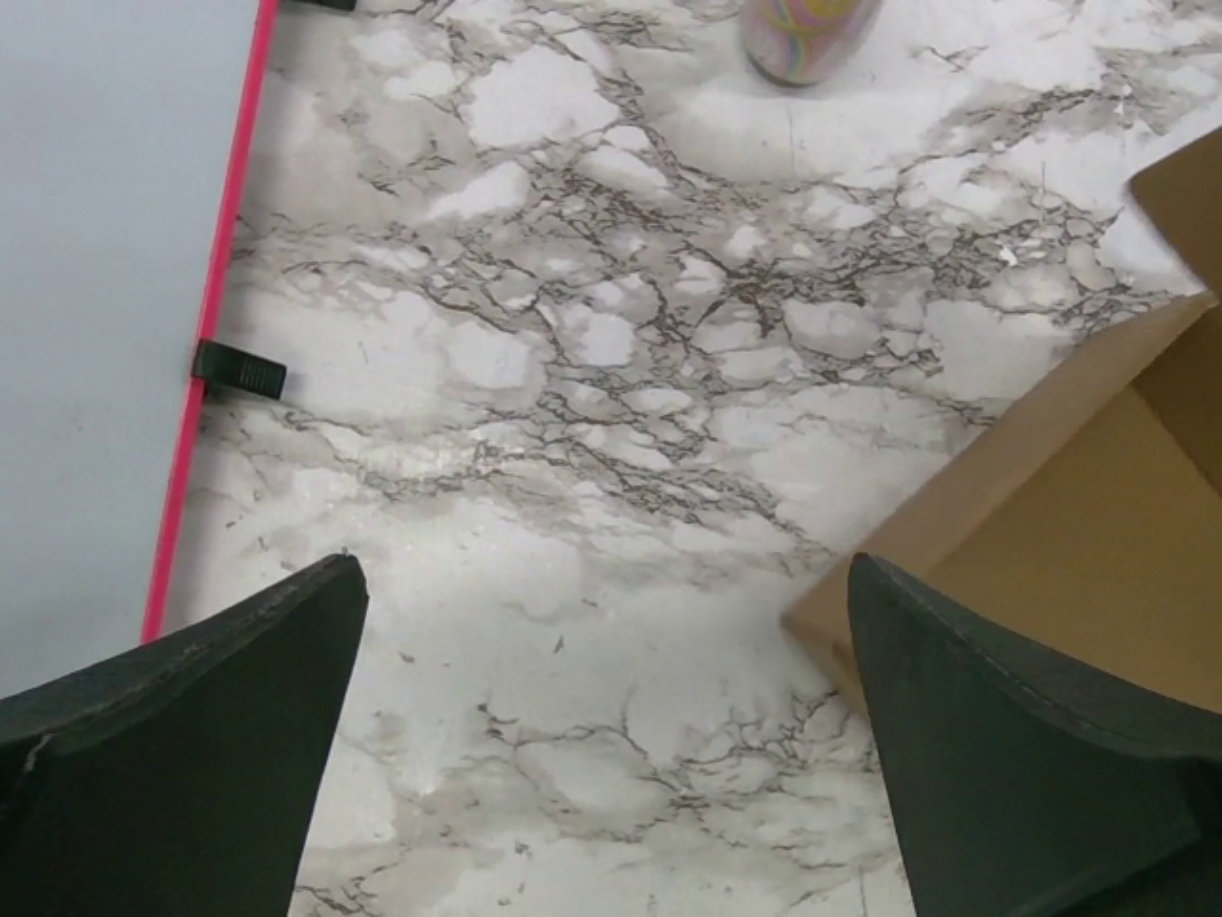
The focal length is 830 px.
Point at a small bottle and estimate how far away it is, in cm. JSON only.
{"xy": [789, 56], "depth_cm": 31.1}
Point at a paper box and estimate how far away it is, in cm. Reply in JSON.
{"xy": [1184, 524], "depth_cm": 34.1}
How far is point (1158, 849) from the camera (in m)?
0.06
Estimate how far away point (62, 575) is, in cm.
24.9
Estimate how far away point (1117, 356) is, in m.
0.30
